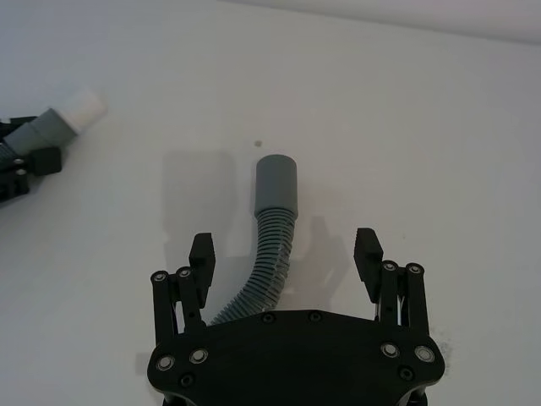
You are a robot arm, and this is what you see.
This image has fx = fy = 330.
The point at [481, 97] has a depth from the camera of 11.5 inches.
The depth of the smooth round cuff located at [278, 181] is 8.4 inches.
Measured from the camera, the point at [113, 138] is 10.4 inches away.
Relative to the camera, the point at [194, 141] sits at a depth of 10.5 inches.
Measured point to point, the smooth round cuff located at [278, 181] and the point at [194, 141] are 3.6 inches apart.
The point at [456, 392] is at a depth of 7.4 inches.
